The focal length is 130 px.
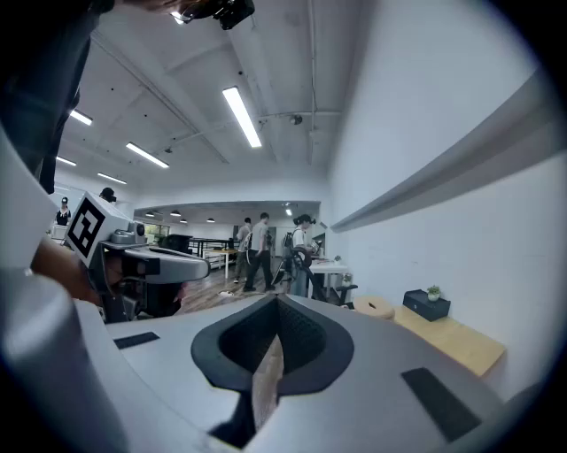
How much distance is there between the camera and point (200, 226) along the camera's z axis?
4750mm

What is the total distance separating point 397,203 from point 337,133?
1.798 m

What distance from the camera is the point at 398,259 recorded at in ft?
2.784

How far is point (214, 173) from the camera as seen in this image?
3580 millimetres

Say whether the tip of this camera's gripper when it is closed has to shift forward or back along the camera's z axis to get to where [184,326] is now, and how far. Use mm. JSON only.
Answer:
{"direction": "back", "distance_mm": 56}

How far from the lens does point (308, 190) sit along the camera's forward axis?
3129 mm

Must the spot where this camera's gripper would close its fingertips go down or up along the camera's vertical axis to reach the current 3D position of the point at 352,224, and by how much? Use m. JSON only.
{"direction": "up", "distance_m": 0.101}

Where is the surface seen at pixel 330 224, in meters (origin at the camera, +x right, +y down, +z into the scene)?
(1.082, -0.071, 2.924)

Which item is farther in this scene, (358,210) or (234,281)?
(234,281)

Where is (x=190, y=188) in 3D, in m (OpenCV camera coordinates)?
(-2.867, -1.211, 3.670)

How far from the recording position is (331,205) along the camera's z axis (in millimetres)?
2758

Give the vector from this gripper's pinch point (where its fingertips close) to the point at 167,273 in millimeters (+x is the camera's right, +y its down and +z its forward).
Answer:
(-119, -1, 13)

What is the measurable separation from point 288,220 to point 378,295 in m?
3.772

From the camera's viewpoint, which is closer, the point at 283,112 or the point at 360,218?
the point at 360,218

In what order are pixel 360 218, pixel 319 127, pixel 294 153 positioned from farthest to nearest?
pixel 294 153 → pixel 319 127 → pixel 360 218

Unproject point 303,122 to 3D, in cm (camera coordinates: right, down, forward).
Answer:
(38.6, -187.0, 202.9)

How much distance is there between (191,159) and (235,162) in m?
1.420

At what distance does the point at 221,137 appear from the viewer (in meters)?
2.536

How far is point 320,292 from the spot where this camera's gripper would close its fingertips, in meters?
0.891

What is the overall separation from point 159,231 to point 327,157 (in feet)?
21.242

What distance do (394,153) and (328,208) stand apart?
237.2 cm

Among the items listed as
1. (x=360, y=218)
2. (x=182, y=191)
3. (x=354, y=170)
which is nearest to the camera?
(x=354, y=170)

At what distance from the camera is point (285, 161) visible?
130.16 inches

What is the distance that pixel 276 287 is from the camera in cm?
292.3

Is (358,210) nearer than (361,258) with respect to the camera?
Yes

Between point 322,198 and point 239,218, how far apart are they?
291.1 centimetres

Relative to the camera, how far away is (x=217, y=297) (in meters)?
2.138
